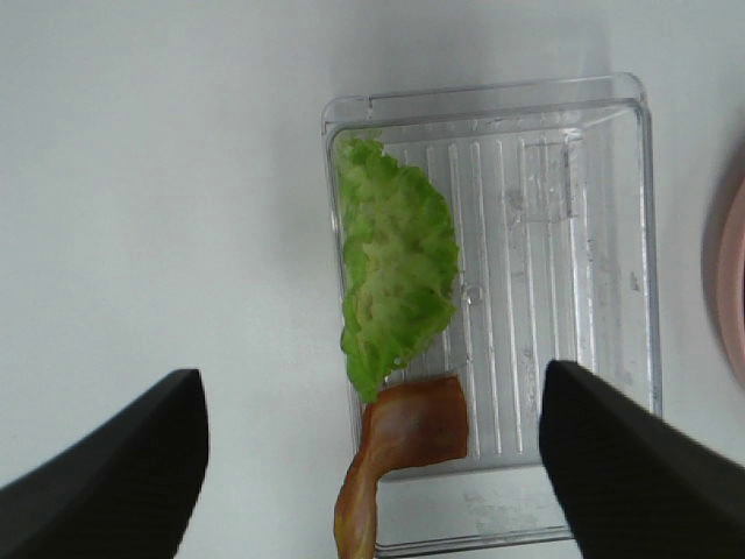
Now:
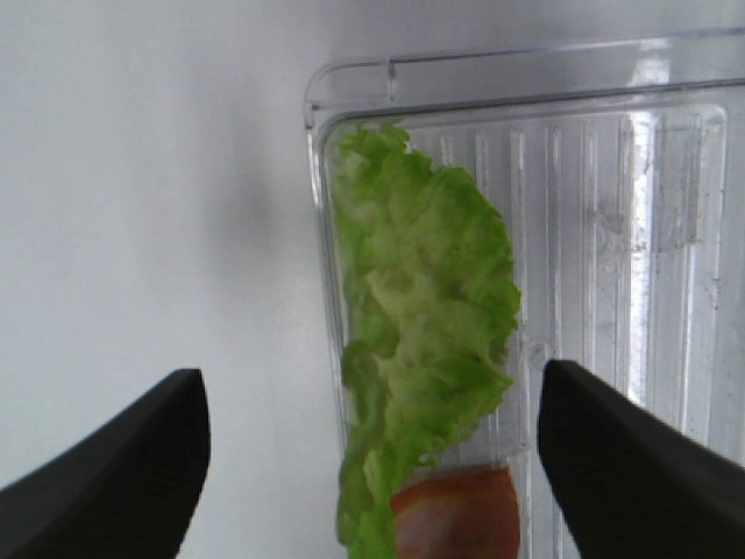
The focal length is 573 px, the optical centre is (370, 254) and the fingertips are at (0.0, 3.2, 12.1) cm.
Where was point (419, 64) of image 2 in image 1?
[386, 99]
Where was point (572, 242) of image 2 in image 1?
[491, 217]
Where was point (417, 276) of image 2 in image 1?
[390, 235]
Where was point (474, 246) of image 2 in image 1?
[427, 217]
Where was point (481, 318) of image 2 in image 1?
[434, 266]
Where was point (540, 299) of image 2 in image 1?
[473, 256]
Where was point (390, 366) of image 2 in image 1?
[374, 294]
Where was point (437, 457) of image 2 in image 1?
[407, 362]
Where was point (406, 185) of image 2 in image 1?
[382, 176]
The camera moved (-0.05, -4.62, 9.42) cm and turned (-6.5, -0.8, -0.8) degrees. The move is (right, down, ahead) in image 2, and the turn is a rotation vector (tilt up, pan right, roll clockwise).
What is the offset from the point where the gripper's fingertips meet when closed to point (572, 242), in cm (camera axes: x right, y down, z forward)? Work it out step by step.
In image 1: (491, 217)
Lens distortion: small
Without the rotation = (491, 217) rotated by (6.5, 0.8, 0.8) degrees = (502, 153)
Disparity in y = 153 − 242 = -89 px
Pixels from centre = 153 − 254 = -101 px
Depth = (focal length × move down − pixels from centre × move ahead) ÷ disparity = (573 × (-4.62) − (-101) × 9.42) ÷ (-89) = (-2647.26 − (-951.42)) ÷ (-89) = -1695.84 ÷ (-89) = 19.1 cm
Right of the camera = (x − centre x) × depth ÷ focal length = (572 − 370) × 19.1 ÷ 573 = 6.7 cm
Down from the camera = (y − centre y) × depth ÷ focal length = (242 − 254) × 19.1 ÷ 573 = -0.4 cm
Offset = (right, down, depth) − fingertips = (6.7, -0.4, 19.1) − (0.0, 3.2, 12.1) = (6.7, -3.6, 7.0) cm
Is that point where the fingertips would close? no
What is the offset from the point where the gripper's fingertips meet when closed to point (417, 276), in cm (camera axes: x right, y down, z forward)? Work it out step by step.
In image 1: (390, 235)
Lens distortion: small
Without the rotation = (390, 235) rotated by (6.5, 0.8, 0.8) degrees = (399, 170)
Disparity in y = 170 − 276 = -106 px
Pixels from centre = 170 − 254 = -84 px
Depth = (focal length × move down − pixels from centre × move ahead) ÷ disparity = (573 × (-4.62) − (-84) × 9.42) ÷ (-106) = (-2647.26 − (-791.28)) ÷ (-106) = -1855.98 ÷ (-106) = 17.5 cm
Right of the camera = (x − centre x) × depth ÷ focal length = (417 − 370) × 17.5 ÷ 573 = 1.4 cm
Down from the camera = (y − centre y) × depth ÷ focal length = (276 − 254) × 17.5 ÷ 573 = 0.7 cm
Offset = (right, down, depth) − fingertips = (1.4, 0.7, 17.5) − (0.0, 3.2, 12.1) = (1.4, -2.5, 5.4) cm
Is that point where the fingertips would close? no
